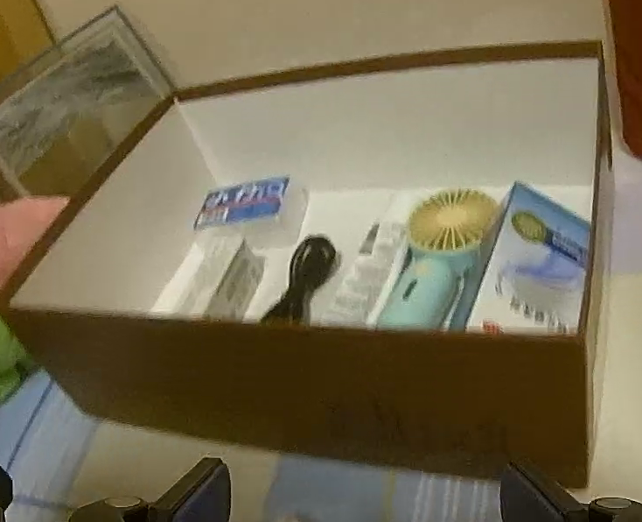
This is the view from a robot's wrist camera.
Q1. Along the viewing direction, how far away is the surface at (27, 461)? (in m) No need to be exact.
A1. The camera is 0.43 meters from the surface at (27, 461).

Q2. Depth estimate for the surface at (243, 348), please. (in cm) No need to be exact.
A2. Estimated at 29 centimeters.

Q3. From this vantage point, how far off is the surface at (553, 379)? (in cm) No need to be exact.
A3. Roughly 23 centimeters from the viewpoint.

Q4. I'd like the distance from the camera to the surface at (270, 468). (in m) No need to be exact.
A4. 0.36 meters, roughly.

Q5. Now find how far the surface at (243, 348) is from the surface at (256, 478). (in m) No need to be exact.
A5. The distance is about 0.11 meters.

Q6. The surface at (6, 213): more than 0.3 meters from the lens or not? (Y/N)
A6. Y.

